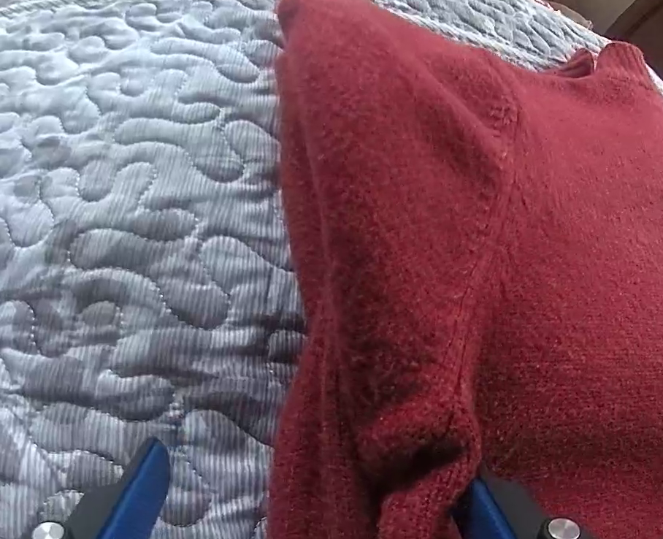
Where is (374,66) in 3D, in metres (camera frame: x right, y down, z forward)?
(0.015, -0.069, 0.141)

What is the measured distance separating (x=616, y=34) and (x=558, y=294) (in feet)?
5.442

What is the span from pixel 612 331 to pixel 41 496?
7.61 inches

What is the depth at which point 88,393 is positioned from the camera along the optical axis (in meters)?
0.124

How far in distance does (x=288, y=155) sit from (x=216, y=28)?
11.2 centimetres

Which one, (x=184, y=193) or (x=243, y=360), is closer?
(x=243, y=360)

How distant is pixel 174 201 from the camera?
168 mm

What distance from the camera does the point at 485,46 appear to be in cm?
26.7

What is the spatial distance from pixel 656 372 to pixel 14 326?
0.227 metres

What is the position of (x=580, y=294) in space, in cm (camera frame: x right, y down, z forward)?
(8.5, 0.6, 13.6)

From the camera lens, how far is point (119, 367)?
0.131 m

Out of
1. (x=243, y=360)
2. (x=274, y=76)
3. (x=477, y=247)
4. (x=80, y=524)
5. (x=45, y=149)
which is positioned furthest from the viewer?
(x=274, y=76)

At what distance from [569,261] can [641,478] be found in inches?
3.20

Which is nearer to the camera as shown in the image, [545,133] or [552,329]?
[552,329]

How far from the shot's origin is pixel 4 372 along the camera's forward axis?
118 mm

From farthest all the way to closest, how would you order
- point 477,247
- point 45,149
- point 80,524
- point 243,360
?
1. point 45,149
2. point 243,360
3. point 477,247
4. point 80,524

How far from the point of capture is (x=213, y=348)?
143 millimetres

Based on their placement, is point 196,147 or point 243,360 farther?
point 196,147

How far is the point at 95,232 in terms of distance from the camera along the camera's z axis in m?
0.153

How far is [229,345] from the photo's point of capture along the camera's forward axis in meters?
0.145

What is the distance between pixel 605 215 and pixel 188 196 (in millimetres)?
169

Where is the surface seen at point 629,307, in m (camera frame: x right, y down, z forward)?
(0.109, 0.010, 0.138)

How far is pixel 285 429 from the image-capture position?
127mm
